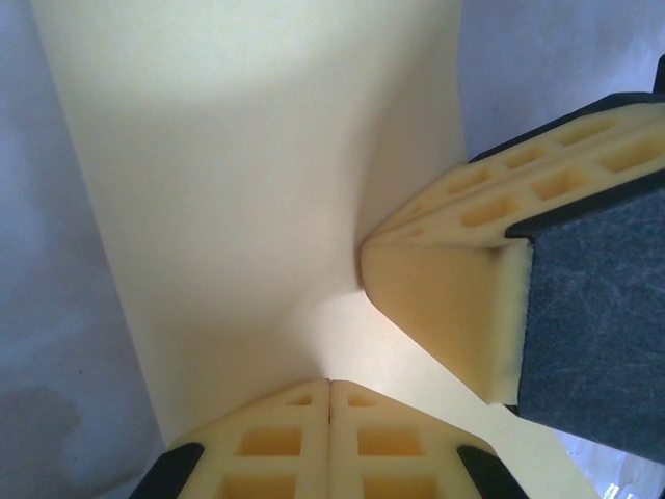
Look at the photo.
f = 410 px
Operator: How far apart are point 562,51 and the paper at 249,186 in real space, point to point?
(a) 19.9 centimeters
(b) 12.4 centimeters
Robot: b
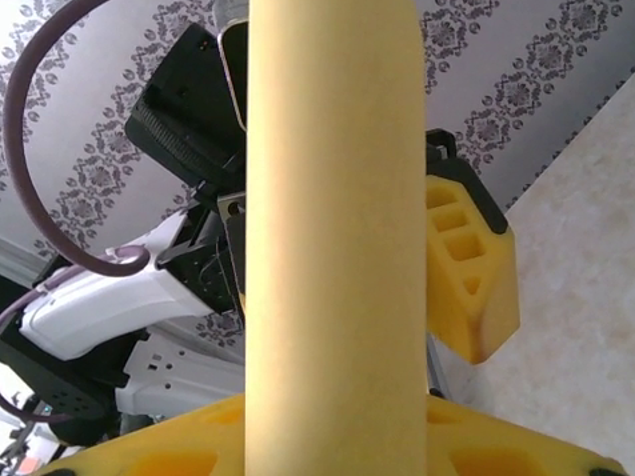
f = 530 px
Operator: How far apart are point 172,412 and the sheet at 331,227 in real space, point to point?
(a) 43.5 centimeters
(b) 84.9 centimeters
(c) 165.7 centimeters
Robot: a
